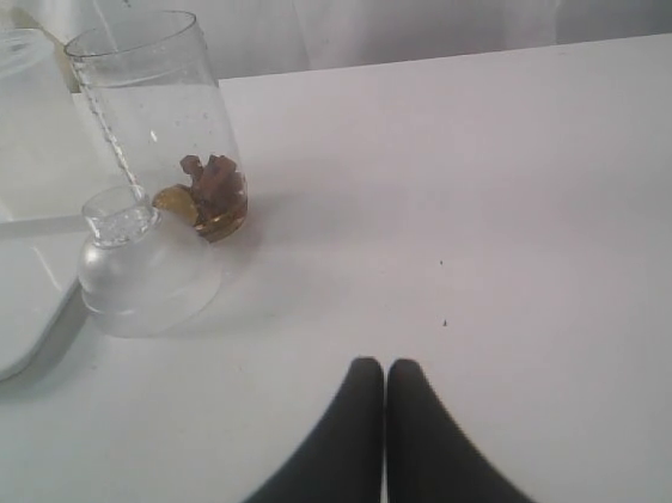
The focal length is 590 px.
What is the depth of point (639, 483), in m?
0.257
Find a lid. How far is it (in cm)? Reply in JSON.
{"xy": [144, 269], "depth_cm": 37.5}
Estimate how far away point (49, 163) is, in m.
0.511
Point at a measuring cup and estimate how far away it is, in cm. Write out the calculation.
Location: (151, 108)
Endpoints: (115, 151), (224, 105)
Span in the image = sqrt((224 - 115)**2 + (151 - 105)**2) = 118 px
True span ~ 8.3 cm
Depth = focal length * true span / span in the image = 590 * 8.3 / 118 = 41.5 cm
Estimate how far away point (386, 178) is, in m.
0.507
